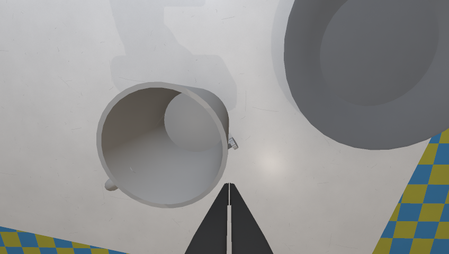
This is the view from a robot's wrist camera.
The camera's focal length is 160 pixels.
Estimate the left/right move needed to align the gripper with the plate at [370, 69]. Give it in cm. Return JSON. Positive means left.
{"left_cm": -14.7}
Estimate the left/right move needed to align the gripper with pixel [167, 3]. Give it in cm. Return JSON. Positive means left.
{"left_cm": 6.5}
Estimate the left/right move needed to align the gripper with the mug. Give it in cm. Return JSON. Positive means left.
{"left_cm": 7.0}
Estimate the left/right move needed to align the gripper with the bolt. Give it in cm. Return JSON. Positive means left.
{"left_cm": -0.4}
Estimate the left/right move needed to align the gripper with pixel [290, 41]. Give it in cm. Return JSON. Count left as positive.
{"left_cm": -5.6}
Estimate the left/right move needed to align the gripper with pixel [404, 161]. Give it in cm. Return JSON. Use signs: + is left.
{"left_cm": -20.8}
